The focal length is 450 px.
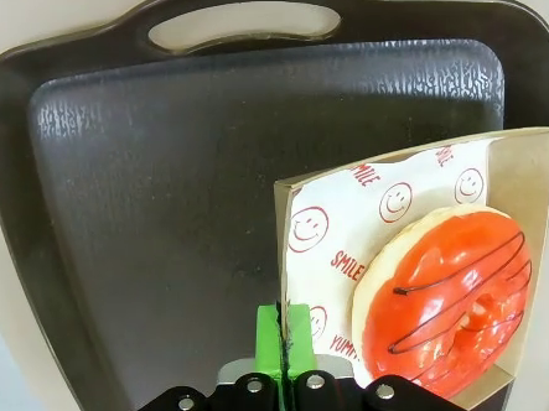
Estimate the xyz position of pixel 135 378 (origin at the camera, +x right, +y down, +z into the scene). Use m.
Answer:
(-0.097, 0.120, 0.286)

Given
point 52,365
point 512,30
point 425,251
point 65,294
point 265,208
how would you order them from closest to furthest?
point 425,251 → point 512,30 → point 265,208 → point 65,294 → point 52,365

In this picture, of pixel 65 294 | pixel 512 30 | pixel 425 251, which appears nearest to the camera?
pixel 425 251

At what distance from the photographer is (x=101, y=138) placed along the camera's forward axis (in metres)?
0.220

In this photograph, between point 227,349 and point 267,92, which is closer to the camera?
point 267,92

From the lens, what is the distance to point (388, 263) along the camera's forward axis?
16.1 cm

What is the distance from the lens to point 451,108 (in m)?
0.209

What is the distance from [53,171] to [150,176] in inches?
2.27

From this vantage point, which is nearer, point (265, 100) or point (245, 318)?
point (265, 100)

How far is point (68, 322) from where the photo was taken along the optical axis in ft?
0.860

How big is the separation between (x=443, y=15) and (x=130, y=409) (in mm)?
323

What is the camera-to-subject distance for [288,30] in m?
0.196

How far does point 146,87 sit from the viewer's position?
0.686 ft

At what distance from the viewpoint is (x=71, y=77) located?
0.207 meters

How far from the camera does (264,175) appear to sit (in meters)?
0.225

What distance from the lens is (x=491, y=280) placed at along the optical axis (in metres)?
0.164

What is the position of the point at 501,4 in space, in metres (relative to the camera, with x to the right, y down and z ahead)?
(0.098, -0.087, 0.164)

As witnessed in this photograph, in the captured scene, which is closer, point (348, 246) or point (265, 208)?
point (348, 246)

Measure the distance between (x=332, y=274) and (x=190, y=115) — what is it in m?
0.107

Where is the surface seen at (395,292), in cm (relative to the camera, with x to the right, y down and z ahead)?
(4.4, 3.2, 15.8)

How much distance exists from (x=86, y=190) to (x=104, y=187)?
0.012 metres

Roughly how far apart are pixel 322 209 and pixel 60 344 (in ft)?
0.686

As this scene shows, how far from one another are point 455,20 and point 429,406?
0.164 metres
